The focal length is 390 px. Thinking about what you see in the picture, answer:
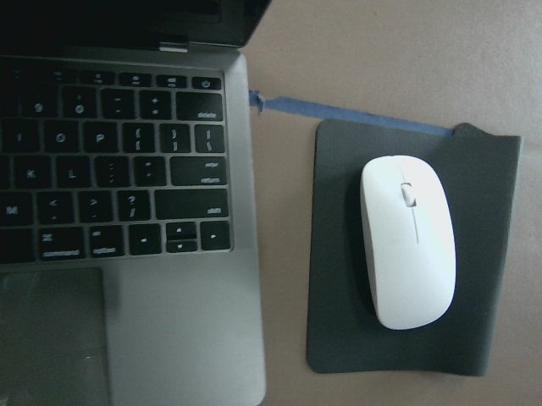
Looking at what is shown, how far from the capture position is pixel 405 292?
0.242 metres

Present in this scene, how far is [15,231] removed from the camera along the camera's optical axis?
0.652 feet

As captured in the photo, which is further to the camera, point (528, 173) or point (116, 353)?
point (528, 173)

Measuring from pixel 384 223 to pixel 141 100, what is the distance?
0.158 m

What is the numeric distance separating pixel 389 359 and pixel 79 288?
0.196 metres

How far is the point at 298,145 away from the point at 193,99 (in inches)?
2.76

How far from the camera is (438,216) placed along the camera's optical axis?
0.246 m

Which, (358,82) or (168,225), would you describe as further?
(358,82)

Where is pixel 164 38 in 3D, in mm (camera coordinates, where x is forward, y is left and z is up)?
(217, 59, 92)

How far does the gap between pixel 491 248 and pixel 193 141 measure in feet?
0.700

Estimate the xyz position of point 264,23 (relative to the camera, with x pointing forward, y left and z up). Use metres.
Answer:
(0.247, 0.004, 0.114)

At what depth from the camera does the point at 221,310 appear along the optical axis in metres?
0.226

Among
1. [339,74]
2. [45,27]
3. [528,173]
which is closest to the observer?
[45,27]

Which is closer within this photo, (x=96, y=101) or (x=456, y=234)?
(x=96, y=101)

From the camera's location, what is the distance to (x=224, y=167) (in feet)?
0.749

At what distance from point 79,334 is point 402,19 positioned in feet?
0.934

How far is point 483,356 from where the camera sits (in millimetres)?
268

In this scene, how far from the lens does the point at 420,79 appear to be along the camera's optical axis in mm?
278

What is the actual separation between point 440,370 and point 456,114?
18.0cm

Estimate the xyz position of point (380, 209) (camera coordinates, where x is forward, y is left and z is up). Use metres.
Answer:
(0.241, -0.067, -0.003)

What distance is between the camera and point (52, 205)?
204 millimetres

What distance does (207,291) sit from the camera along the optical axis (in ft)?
0.733

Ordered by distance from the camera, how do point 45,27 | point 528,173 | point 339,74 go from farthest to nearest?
1. point 528,173
2. point 339,74
3. point 45,27
